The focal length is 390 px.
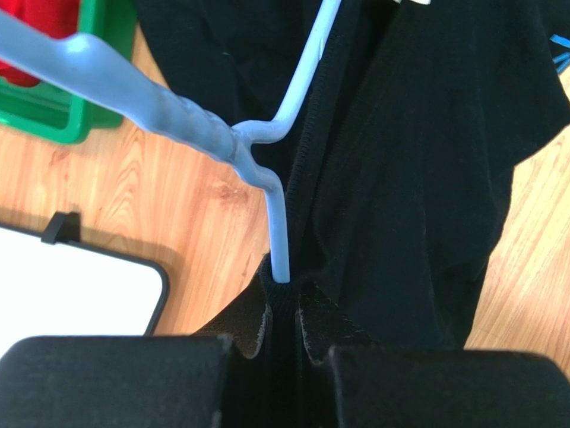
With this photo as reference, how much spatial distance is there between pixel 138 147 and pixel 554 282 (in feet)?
1.117

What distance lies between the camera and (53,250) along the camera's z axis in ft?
1.134

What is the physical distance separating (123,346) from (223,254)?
0.989 feet

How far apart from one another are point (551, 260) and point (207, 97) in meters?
0.265

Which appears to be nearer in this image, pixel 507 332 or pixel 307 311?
pixel 307 311

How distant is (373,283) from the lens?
0.740ft

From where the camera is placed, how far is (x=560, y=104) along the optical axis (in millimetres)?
222

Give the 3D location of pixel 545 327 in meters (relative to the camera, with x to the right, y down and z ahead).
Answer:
(0.183, 0.080, 0.266)

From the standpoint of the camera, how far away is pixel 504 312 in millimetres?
272

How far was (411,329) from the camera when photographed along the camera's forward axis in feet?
0.771

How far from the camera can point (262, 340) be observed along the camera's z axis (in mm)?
73

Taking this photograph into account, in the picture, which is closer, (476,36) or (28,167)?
(476,36)

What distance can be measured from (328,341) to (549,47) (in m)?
0.252

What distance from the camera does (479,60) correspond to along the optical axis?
0.214m

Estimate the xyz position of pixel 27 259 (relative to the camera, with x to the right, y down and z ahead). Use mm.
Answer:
(-233, 41, 347)

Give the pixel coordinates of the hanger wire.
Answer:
[279, 232]

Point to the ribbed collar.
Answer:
[321,178]

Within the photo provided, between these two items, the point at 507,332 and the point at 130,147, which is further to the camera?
the point at 130,147

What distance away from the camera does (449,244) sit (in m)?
0.242
